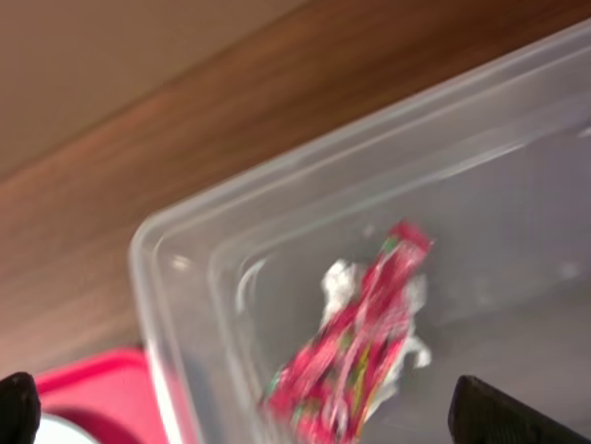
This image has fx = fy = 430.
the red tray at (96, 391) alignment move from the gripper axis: left 11.0 cm, down 16.3 cm
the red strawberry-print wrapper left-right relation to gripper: right
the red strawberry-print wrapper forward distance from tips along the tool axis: 9.6 cm
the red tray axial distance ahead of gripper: 16.7 cm
